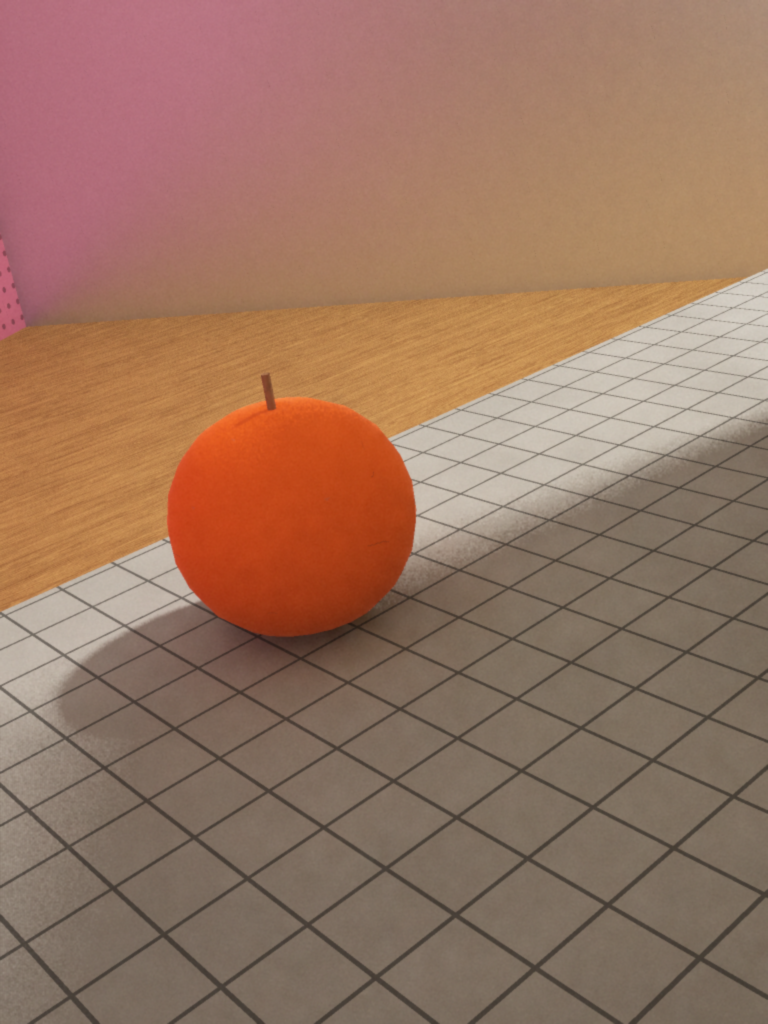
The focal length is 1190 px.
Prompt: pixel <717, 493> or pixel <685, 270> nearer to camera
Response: Pixel <717, 493>.

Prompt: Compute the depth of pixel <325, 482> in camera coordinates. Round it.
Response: Approximately 12 inches.

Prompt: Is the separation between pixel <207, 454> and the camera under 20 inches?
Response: Yes.

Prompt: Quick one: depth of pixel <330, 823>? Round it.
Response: Approximately 10 inches.

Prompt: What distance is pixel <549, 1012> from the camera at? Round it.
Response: Approximately 8 inches.

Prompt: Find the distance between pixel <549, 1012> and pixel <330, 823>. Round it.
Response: Approximately 3 inches.

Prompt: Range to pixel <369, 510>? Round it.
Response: Approximately 12 inches.

